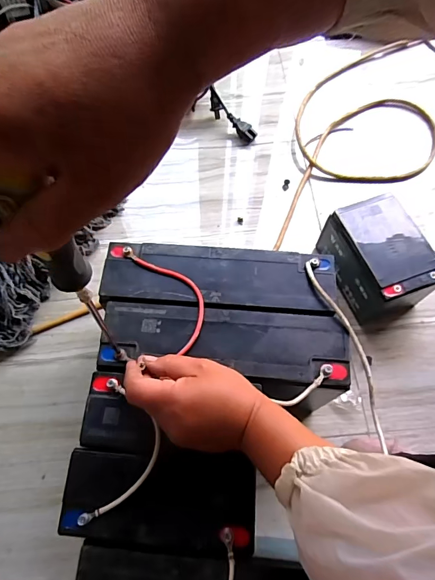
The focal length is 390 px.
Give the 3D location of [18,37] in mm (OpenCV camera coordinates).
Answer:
(-79, -100, 158)

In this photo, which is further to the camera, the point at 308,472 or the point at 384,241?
the point at 384,241

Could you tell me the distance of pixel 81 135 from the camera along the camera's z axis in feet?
0.510

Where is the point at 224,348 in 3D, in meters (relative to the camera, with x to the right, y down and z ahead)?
(0.007, 0.062, 0.406)

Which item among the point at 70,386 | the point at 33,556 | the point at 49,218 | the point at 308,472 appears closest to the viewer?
the point at 49,218

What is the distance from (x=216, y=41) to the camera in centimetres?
15.7

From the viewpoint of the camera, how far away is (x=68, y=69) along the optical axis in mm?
149

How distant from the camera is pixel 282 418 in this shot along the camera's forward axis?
0.325 meters

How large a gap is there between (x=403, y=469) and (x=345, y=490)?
39mm

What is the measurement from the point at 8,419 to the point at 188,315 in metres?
0.326

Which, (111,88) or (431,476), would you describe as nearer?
(111,88)

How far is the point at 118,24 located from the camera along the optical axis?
15.3 centimetres

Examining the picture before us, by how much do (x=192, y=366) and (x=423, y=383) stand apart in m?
0.384

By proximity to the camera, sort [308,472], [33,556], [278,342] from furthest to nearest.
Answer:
[33,556]
[278,342]
[308,472]

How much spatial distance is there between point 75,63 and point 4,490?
538mm

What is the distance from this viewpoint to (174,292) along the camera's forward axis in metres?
0.435

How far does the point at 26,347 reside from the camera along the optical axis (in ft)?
1.906

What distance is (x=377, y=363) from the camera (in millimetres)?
578

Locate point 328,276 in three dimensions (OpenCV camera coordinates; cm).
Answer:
(12.3, -1.4, 44.7)

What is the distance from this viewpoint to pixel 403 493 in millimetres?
246

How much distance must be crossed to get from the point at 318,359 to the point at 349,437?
0.187 metres

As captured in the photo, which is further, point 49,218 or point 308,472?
point 308,472

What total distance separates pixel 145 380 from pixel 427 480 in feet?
0.696
